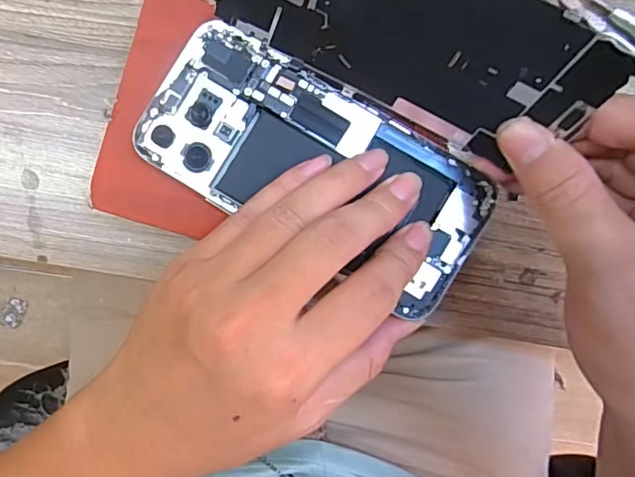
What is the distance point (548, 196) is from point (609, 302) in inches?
1.66

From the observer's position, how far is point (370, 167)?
0.245 m

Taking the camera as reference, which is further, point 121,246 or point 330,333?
point 121,246

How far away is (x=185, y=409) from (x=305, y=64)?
162 millimetres

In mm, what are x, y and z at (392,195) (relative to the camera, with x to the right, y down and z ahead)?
(30, -20, 244)

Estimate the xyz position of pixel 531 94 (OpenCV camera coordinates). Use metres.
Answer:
(0.079, -0.057, 0.221)

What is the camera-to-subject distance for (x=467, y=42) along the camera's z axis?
0.214 m

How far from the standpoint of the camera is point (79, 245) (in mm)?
275

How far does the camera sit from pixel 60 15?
10.63 inches

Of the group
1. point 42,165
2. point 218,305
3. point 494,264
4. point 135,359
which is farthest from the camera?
point 494,264

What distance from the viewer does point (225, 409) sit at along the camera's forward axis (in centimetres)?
20.7

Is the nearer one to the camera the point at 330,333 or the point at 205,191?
the point at 330,333

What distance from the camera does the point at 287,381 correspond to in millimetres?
200

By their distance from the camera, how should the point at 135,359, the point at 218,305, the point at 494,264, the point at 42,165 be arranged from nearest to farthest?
the point at 218,305 < the point at 135,359 < the point at 42,165 < the point at 494,264

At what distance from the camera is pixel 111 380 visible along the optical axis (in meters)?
0.235

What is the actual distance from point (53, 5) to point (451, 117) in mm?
224

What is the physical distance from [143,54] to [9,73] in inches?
3.66

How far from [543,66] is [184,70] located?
0.147 meters

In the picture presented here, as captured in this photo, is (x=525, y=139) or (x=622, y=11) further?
(x=622, y=11)

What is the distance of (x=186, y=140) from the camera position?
0.787ft

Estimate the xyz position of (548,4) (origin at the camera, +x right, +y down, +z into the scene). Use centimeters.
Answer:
(7.5, -8.1, 19.4)

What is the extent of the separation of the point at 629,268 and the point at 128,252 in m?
0.221

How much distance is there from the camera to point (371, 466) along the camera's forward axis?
40.4 centimetres
